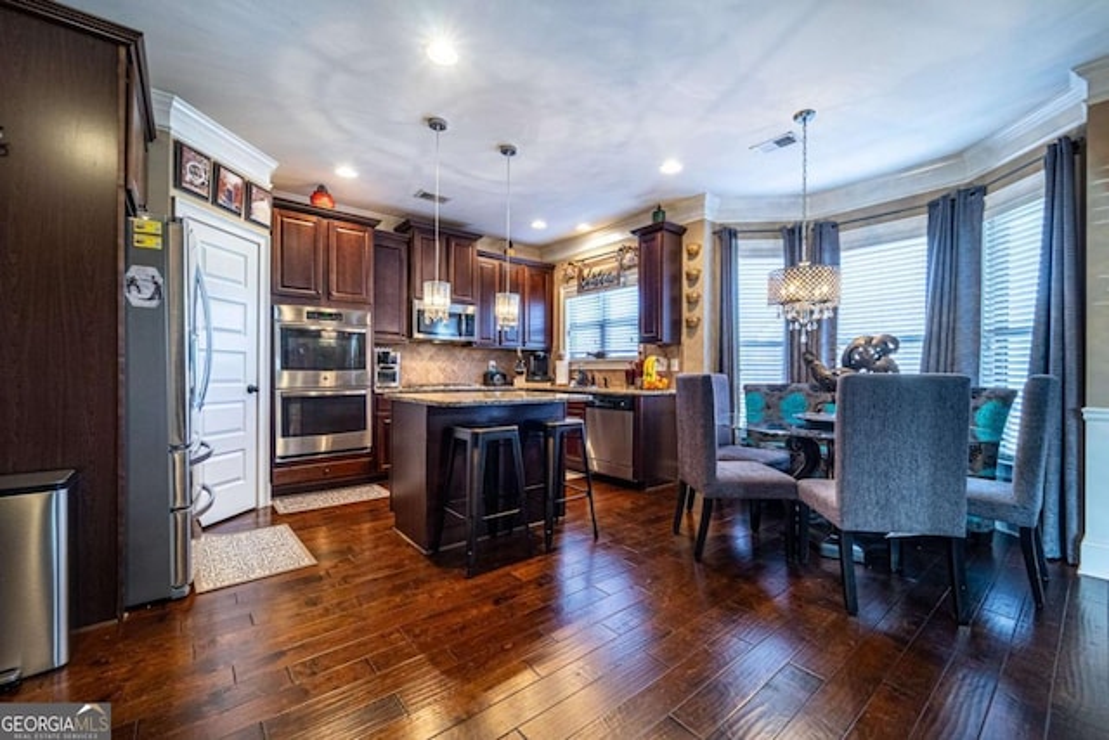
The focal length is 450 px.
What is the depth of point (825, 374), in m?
2.892
